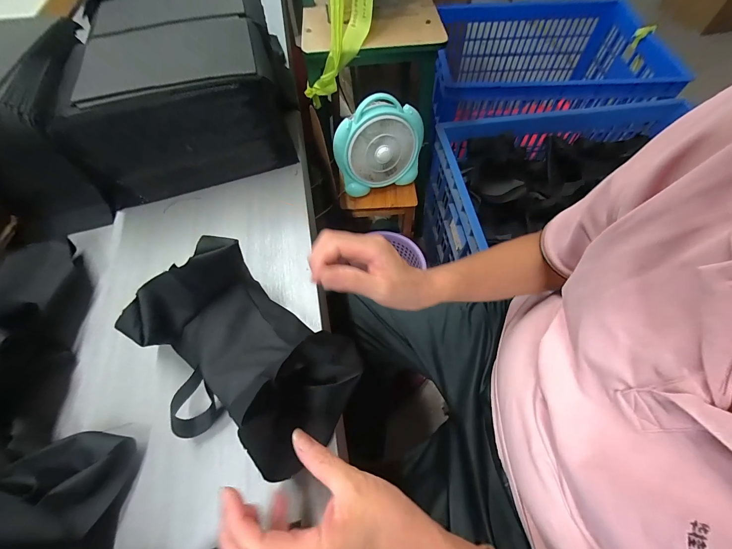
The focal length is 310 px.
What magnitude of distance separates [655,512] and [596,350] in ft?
0.36

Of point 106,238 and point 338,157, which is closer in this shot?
point 106,238

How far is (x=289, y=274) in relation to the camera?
43.2cm

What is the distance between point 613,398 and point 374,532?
211 millimetres

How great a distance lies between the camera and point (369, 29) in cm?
70.8

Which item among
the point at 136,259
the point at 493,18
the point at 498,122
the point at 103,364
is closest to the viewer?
the point at 103,364

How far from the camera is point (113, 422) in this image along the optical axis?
0.34 m

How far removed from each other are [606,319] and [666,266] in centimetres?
5.9

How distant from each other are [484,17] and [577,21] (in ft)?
1.29

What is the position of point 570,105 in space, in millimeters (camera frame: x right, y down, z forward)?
(747, -619, 1134)

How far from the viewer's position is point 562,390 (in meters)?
0.28

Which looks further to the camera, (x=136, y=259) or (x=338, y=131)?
(x=338, y=131)

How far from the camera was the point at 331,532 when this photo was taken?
21.7cm

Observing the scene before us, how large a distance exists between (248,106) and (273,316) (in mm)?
294

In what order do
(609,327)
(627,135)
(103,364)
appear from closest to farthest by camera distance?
(609,327) < (103,364) < (627,135)

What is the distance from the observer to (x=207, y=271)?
1.099ft

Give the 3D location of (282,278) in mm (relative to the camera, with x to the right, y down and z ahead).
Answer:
(-116, 5, 430)

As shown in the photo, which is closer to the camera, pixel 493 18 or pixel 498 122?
pixel 498 122

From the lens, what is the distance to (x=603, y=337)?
0.831 ft

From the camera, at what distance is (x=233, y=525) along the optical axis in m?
0.20

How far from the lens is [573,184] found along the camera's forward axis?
33.99 inches

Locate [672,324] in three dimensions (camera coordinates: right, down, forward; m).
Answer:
(0.200, 0.033, 0.202)

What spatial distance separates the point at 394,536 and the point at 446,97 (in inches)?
44.98
